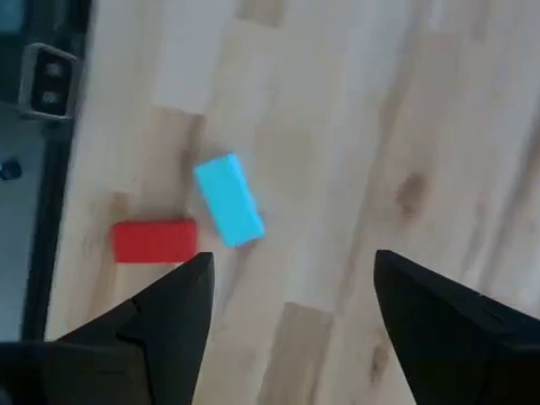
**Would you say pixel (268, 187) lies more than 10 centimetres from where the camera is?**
yes

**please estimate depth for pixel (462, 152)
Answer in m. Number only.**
0.255

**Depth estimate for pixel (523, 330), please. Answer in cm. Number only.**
6.1

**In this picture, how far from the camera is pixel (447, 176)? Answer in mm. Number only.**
258

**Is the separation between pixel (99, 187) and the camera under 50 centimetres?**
yes

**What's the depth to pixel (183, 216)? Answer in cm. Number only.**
27.2

